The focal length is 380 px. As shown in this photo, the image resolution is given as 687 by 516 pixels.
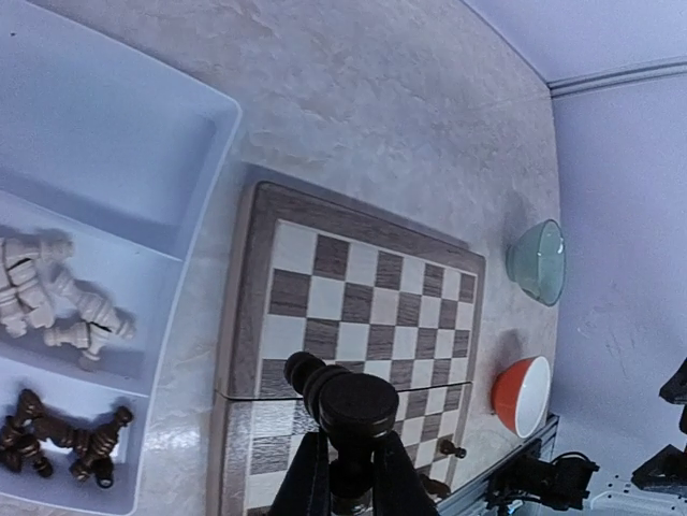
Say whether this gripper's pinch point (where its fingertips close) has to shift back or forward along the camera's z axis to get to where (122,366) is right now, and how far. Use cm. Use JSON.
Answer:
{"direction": "forward", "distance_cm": 10.1}

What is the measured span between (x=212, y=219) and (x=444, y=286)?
22.9cm

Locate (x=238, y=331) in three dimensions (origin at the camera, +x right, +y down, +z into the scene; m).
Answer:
(-0.067, 0.046, 0.230)

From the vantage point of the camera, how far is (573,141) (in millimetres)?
711

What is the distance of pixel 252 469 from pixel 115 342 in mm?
126

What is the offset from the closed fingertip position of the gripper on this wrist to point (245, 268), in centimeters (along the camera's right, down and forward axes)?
(-6.4, -4.5, 14.0)

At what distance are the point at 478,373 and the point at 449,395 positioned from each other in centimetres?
10.5

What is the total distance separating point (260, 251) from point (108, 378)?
124mm

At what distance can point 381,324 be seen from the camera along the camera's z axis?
1.010 feet

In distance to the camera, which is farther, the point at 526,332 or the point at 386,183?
the point at 526,332

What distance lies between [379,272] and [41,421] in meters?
0.27

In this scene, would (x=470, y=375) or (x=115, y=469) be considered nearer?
(x=115, y=469)

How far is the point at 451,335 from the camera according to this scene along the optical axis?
37.2 centimetres

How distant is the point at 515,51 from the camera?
61.5cm

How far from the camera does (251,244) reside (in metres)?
0.24

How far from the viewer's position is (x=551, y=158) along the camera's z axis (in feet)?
2.12

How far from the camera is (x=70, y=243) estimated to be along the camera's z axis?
0.583 ft

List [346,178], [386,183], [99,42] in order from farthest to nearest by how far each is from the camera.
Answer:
[386,183] > [346,178] > [99,42]

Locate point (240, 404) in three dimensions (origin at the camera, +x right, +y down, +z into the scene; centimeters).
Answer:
(-6.7, 9.4, 22.8)

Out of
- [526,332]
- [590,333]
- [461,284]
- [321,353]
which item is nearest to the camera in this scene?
[321,353]

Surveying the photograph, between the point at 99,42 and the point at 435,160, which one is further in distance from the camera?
the point at 435,160

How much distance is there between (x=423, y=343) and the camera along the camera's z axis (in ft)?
1.13

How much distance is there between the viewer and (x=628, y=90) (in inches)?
23.63

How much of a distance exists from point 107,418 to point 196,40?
0.866ft

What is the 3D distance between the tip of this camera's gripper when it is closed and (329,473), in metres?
0.02

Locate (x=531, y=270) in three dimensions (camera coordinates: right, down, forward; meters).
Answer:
(0.238, 0.015, 0.444)

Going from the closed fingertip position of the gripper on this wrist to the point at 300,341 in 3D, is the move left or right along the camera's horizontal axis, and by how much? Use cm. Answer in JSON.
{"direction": "left", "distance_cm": 3.2}
